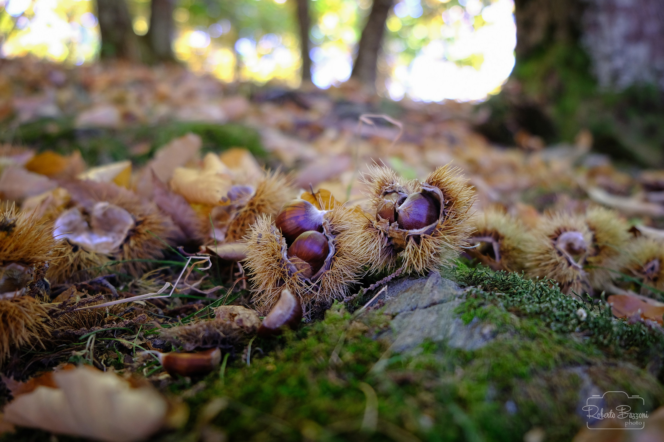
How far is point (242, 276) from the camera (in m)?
0.342
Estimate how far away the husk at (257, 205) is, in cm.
44.0
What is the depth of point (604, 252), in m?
0.408
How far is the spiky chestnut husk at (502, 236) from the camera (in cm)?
42.0
